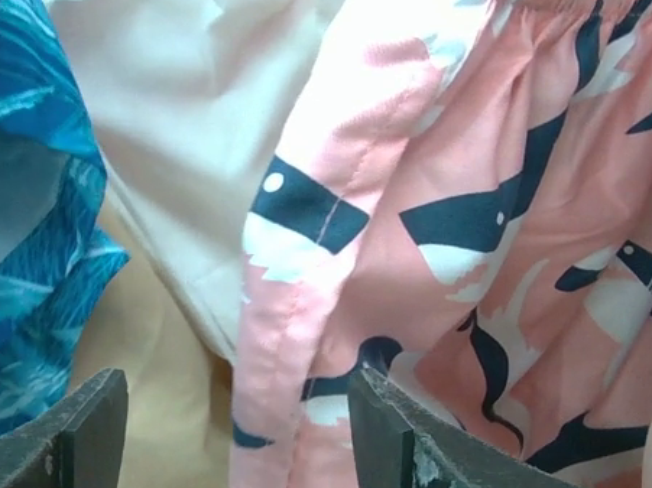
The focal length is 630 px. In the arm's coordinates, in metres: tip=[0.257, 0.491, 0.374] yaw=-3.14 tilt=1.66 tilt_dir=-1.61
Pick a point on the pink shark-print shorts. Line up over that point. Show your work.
Pink shark-print shorts: pixel (460, 236)
Where the gripper would land: (296, 468)
Error right in the picture: about 0.059 m
Error up in the picture: about 0.037 m
Picture right, in the arm's axes = (cos(yaw), sin(yaw)) = (cos(-3.14), sin(-3.14)) = (-1.000, -0.002)
Picture up, in the arm's axes = (-sin(yaw), cos(yaw)) = (0.002, -1.000)
Move = error right * picture right + error up * picture up = 0.059 * (-1.000, -0.002) + 0.037 * (0.002, -1.000) = (-0.059, -0.037) m
New position = tip + move = (0.257, 0.491) + (-0.059, -0.037) = (0.198, 0.454) m
Distance to move = sqrt((-0.059)^2 + (-0.037)^2) = 0.070 m
Lined up already (within 0.02 m)? 0.070 >= 0.02, so no
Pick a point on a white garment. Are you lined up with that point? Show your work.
White garment: pixel (188, 33)
Where the gripper would land: (296, 468)
Error right in the picture: about -0.015 m
Error up in the picture: about 0.170 m
Picture right, in the arm's axes = (cos(yaw), sin(yaw)) = (cos(-3.14), sin(-3.14)) = (-1.000, -0.002)
Picture up, in the arm's axes = (-sin(yaw), cos(yaw)) = (0.002, -1.000)
Move = error right * picture right + error up * picture up = -0.015 * (-1.000, -0.002) + 0.170 * (0.002, -1.000) = (0.015, -0.170) m
New position = tip + move = (0.257, 0.491) + (0.015, -0.170) = (0.272, 0.321) m
Distance to move = sqrt(0.015^2 + (-0.170)^2) = 0.171 m
Lined up (within 0.02 m)? 0.171 >= 0.02, so no
